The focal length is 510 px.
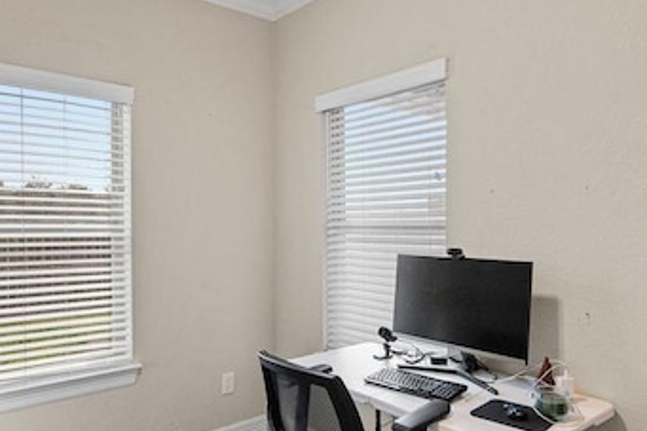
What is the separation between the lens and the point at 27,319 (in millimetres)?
2517

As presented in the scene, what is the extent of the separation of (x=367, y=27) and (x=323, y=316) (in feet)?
5.42

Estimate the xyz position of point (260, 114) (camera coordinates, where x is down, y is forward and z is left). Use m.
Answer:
(-0.64, 3.43, 0.41)

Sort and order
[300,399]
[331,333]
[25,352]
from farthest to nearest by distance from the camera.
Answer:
[331,333]
[25,352]
[300,399]

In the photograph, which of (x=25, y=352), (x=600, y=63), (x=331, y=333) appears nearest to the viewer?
(x=600, y=63)

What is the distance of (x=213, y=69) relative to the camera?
3.22 metres

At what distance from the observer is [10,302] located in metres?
2.47

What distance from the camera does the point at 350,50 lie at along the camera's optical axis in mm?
2941

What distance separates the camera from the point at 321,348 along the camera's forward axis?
3.09 m

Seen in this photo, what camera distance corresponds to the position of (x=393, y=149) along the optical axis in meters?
2.73

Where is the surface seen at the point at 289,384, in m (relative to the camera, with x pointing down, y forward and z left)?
(0.54, 1.56, 0.11)

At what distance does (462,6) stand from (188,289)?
6.89ft

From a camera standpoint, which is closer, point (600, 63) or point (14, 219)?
point (600, 63)

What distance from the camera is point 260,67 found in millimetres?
3445

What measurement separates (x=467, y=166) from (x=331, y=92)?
1061 millimetres

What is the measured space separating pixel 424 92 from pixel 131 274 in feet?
6.04

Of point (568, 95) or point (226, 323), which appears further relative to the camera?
point (226, 323)

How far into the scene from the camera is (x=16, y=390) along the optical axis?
242cm

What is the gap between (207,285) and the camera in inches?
123

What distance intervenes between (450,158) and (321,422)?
1366mm

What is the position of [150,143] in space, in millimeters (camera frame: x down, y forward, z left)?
(-393, 2939, 971)

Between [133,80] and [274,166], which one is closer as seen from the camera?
[133,80]

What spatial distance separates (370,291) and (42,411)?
1804 millimetres
